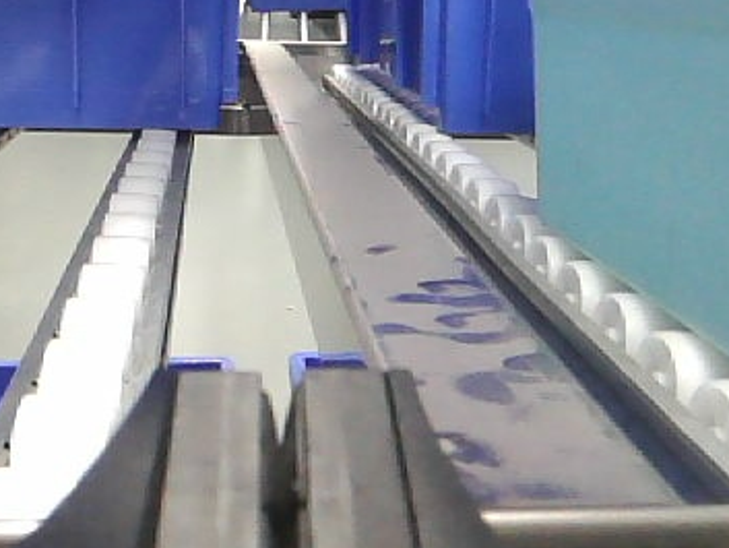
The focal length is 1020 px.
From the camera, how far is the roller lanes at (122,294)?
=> about 12.9 inches
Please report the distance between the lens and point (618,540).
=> about 6.5 inches
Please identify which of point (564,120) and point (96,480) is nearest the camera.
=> point (96,480)
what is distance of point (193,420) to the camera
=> about 3.9 inches
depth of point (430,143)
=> about 22.1 inches
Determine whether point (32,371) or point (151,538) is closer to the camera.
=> point (151,538)
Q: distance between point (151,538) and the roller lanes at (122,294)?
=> about 10.0 inches
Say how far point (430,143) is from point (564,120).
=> about 6.8 inches
